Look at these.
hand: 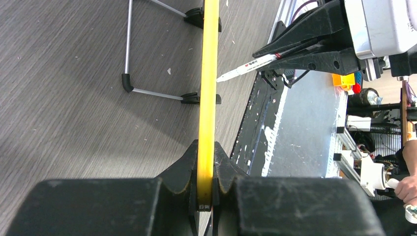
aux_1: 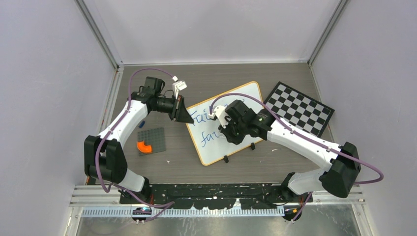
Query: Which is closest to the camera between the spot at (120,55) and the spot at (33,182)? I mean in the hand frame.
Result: Going with the spot at (33,182).
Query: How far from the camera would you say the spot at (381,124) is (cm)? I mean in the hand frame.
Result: Depth: 330.8 cm.
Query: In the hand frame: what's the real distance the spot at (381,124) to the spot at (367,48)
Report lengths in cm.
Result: Roughly 409.8 cm in a straight line.
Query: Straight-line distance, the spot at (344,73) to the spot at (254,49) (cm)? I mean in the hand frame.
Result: roughly 35.5 cm
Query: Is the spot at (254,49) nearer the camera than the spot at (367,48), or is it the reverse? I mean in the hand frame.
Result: The spot at (367,48).
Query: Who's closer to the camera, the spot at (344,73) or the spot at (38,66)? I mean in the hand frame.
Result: I'd say the spot at (344,73).
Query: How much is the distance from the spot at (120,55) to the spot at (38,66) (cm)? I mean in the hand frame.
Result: About 9.5 cm apart.
